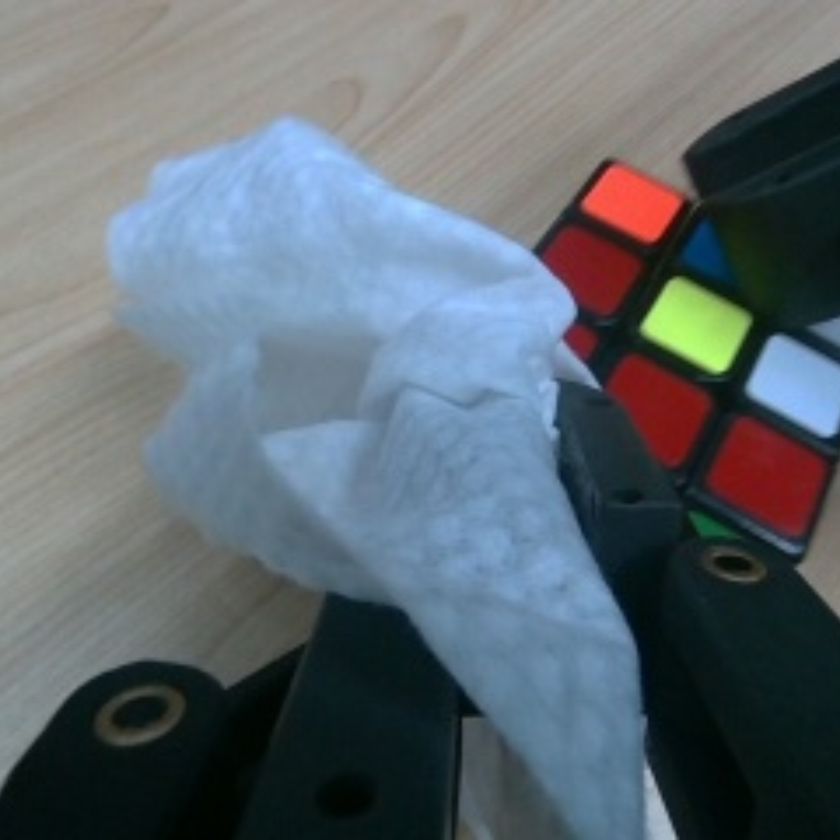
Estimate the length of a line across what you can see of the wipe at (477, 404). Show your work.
Physical size ≈ 4.2 cm
Endpoints: (326, 589), (568, 294)
Size in pixels = sqrt((568 - 326)^2 + (589 - 294)^2) = 382 px
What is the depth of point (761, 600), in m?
0.066
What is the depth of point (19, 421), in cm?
15.5
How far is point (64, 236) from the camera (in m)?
0.180
